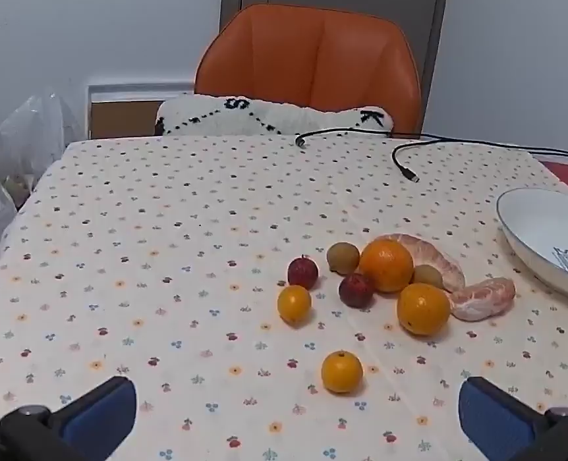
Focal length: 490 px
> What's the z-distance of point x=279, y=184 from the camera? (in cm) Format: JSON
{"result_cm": 54.6}
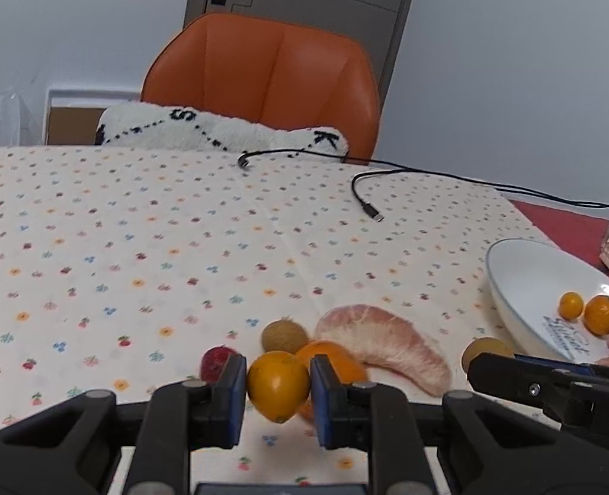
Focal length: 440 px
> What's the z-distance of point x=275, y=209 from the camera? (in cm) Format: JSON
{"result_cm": 41.5}
